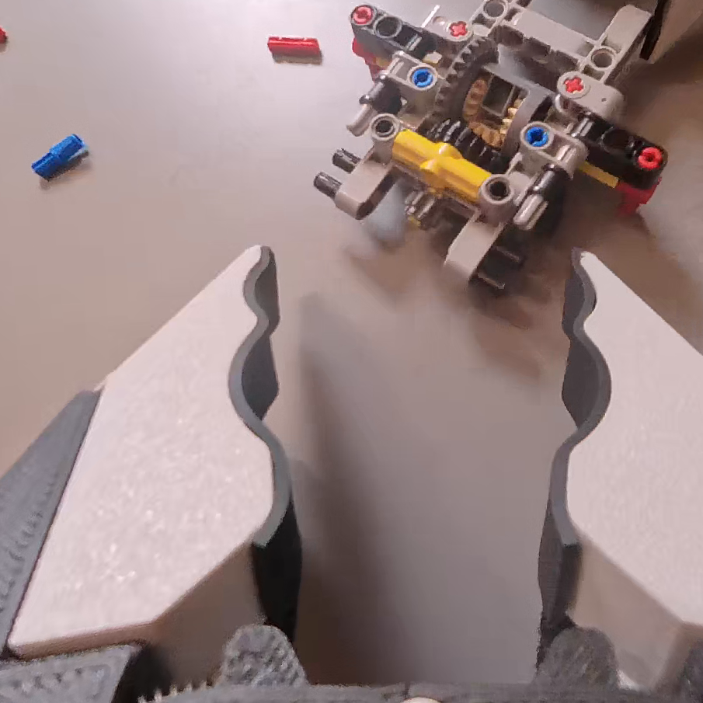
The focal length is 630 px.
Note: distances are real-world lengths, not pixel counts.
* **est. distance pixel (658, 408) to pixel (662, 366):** 10 mm.
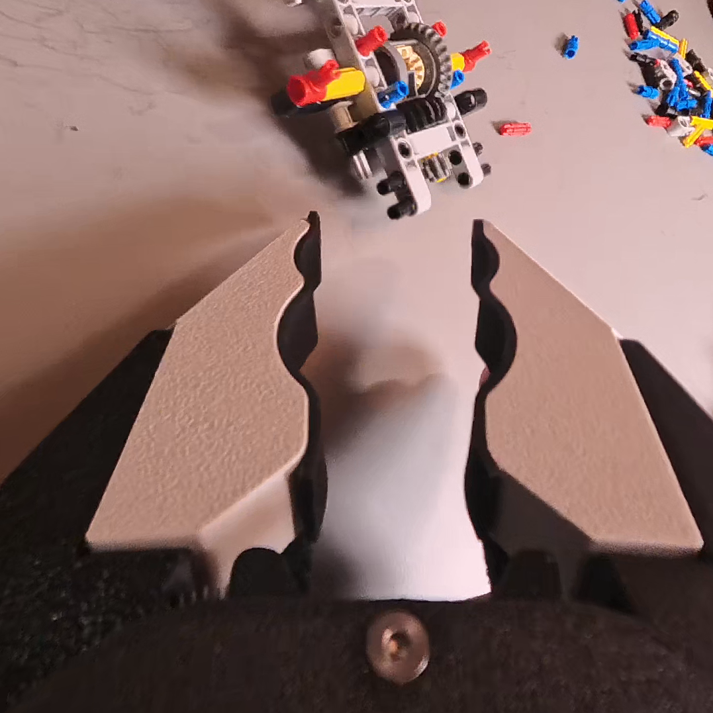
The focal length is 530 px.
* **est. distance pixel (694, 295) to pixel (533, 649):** 230 mm.
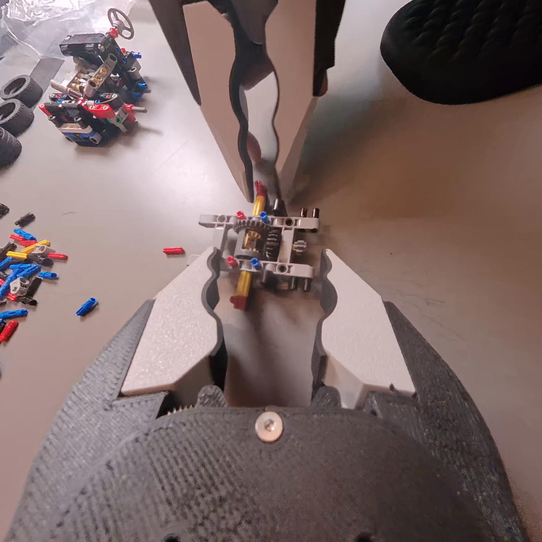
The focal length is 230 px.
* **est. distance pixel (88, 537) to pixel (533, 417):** 180 mm.
